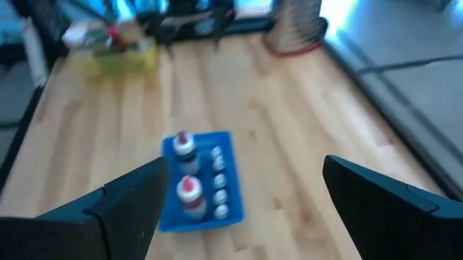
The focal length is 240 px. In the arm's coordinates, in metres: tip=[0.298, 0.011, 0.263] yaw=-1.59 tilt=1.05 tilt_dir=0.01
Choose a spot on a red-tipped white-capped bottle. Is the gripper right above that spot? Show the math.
Red-tipped white-capped bottle: pixel (189, 186)
Spot straight below the gripper: below the picture
Gap right in the picture ≈ -0.070 m
Gap up in the picture ≈ 0.076 m
Picture right, in the arm's axes = (cos(yaw), sin(yaw)) = (cos(-1.59), sin(-1.59)) = (-0.019, -1.000)
Picture up, in the arm's axes = (-sin(yaw), cos(yaw)) = (1.000, -0.019)
Move = gap right · picture right + gap up · picture up = -0.070 · (-0.019, -1.000) + 0.076 · (1.000, -0.019) = (0.077, 0.069) m
Target = tip + move = (0.298, 0.011) + (0.077, 0.069) = (0.375, 0.080) m
Distance to move = √(0.077² + 0.069²) = 0.103 m
Lined up (within 0.02 m)? 0.103 ≥ 0.02, so no
